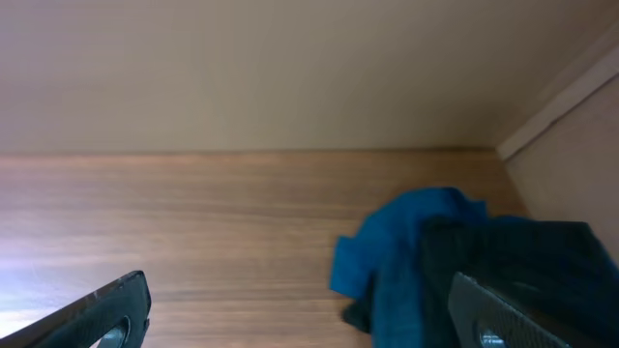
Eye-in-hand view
* **the blue garment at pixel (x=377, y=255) depth along approach from fingertips:** 28.4 cm
* **sideways alignment to the blue garment:** right by 9.8 cm
